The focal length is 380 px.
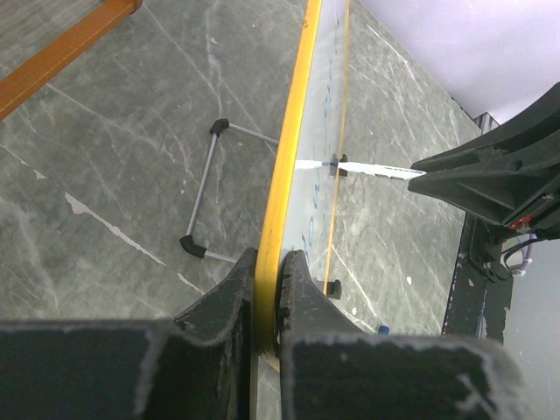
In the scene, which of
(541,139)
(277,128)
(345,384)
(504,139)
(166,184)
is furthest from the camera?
(277,128)

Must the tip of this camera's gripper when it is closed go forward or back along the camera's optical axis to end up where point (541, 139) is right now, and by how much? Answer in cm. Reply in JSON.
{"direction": "forward", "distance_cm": 9.3}

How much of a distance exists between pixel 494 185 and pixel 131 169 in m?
0.30

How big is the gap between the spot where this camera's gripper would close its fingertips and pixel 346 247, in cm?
31.0

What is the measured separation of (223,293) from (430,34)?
0.78 metres

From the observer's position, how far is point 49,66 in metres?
0.33

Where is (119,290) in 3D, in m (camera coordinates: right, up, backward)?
(-0.129, -0.065, -0.305)

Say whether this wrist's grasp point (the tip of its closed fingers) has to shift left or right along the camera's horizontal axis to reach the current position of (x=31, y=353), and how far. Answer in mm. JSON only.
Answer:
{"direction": "left", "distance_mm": 19}

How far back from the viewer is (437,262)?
1.713 feet

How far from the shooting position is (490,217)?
0.30m

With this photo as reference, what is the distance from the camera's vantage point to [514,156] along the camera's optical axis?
25.6 centimetres

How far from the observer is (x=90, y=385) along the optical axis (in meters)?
0.03

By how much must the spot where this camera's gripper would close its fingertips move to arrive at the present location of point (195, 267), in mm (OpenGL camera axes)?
(-74, -34, -195)

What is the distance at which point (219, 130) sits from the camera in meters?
0.40

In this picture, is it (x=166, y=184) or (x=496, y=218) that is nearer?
(x=496, y=218)

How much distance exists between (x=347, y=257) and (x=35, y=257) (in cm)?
30.7

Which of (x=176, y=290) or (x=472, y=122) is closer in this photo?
(x=176, y=290)

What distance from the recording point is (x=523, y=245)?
0.60 meters

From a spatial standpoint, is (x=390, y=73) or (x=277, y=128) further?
(x=390, y=73)

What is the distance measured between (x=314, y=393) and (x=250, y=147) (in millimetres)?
403

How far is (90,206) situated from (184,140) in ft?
0.37

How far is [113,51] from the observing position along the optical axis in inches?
14.78

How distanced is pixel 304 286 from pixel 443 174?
0.23 meters

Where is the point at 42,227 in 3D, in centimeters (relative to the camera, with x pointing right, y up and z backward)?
(-18.3, -1.4, -29.3)

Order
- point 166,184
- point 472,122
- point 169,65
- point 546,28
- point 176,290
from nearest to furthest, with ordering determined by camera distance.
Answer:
point 176,290 → point 166,184 → point 169,65 → point 546,28 → point 472,122

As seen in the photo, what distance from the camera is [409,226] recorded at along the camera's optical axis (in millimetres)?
520

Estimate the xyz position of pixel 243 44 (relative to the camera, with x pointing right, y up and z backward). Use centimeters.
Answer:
(-4.5, 20.7, -47.3)
